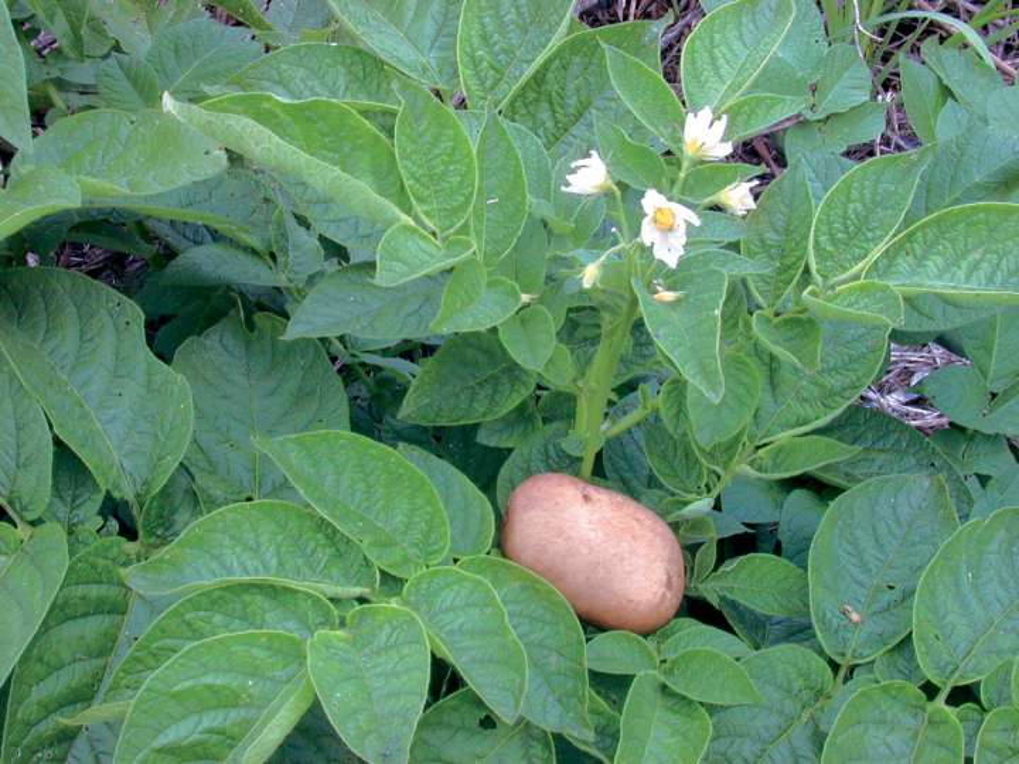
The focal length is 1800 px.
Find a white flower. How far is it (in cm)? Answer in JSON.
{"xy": [665, 227], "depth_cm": 74.7}
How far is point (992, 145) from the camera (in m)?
0.932
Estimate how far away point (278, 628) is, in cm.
73.5
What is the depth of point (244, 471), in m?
0.862
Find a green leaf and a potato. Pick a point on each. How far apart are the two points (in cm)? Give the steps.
Green leaf: pixel (275, 559), depth ≈ 75.3 cm
Potato: pixel (596, 551), depth ≈ 81.5 cm
Gap across the image ≈ 13.8 cm
Depth gap = 81.5 - 75.3 = 6.2 cm
Distance = √(gap across the image² + depth gap²) = √(13.8² + 6.2²) = 15.1 cm
